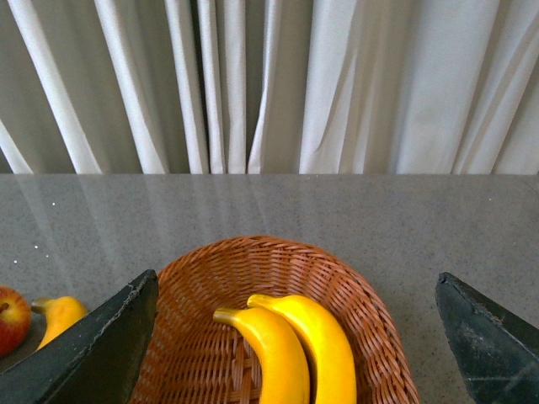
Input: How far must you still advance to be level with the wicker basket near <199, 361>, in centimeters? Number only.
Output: 12.4
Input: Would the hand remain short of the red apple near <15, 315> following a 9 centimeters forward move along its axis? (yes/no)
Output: Yes.
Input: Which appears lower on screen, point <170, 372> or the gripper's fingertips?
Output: Point <170, 372>.
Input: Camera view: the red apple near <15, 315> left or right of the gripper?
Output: left
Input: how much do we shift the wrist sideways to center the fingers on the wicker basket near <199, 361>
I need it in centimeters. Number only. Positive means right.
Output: -7.5
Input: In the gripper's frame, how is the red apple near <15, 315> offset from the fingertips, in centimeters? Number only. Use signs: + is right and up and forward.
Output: (-26.7, -19.6, 16.0)
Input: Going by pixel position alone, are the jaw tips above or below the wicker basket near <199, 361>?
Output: Above.
